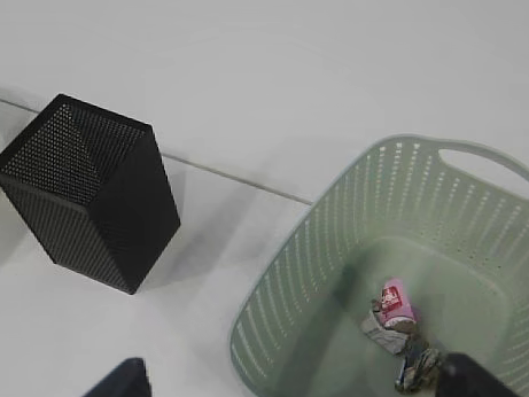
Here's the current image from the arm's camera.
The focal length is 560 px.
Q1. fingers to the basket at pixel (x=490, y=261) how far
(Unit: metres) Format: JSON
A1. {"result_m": 0.32}

